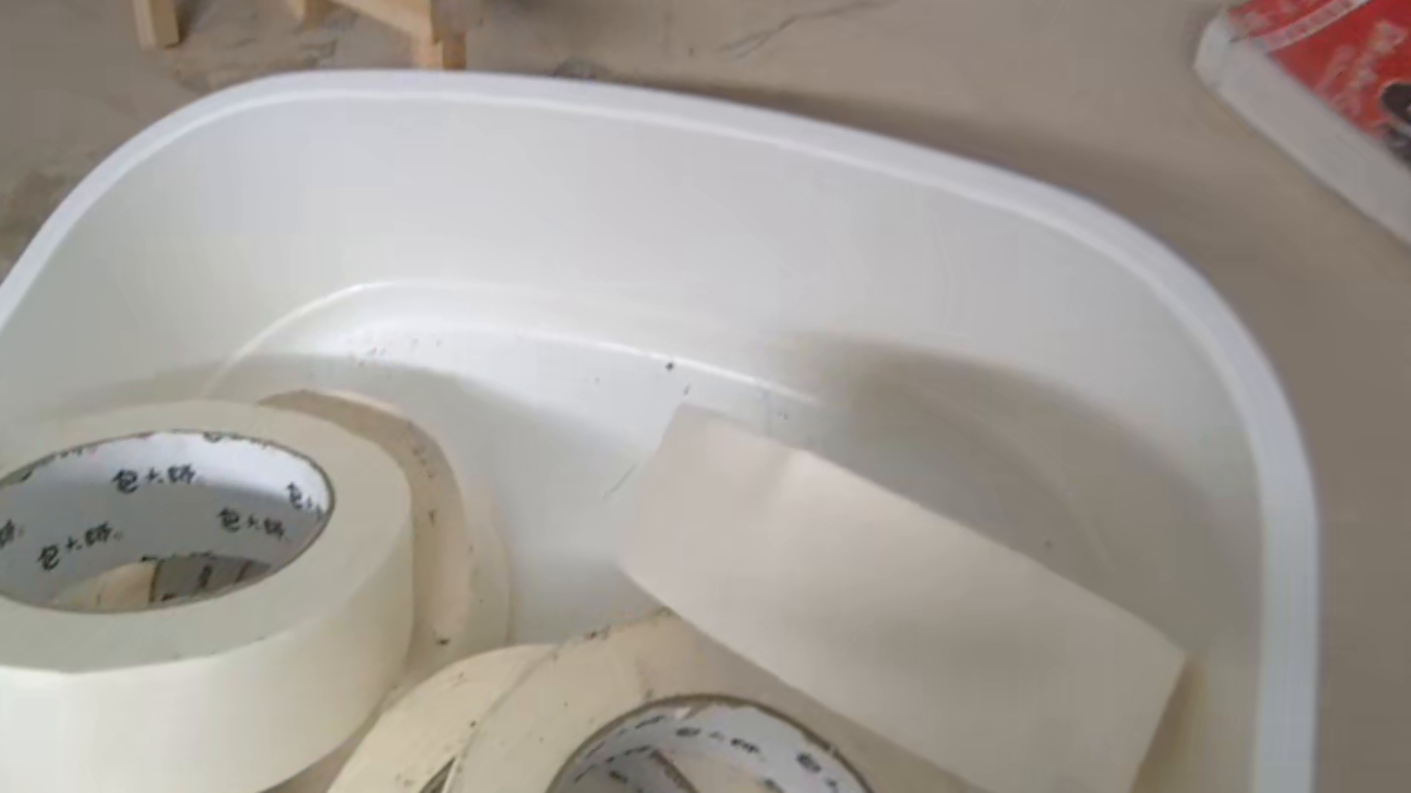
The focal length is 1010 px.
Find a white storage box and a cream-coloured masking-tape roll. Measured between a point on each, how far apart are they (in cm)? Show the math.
White storage box: pixel (549, 258), depth ≈ 33.4 cm
Cream-coloured masking-tape roll: pixel (1018, 727), depth ≈ 19.9 cm
Difference in the image plane ≈ 15.0 cm
Depth difference = 33.4 - 19.9 = 13.5 cm
Total distance = sqrt(difference in the image plane^2 + depth difference^2) = sqrt(15.0^2 + 13.5^2) = 20.2 cm
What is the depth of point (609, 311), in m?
0.34
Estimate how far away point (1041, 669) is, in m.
0.20
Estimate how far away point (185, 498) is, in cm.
28.4
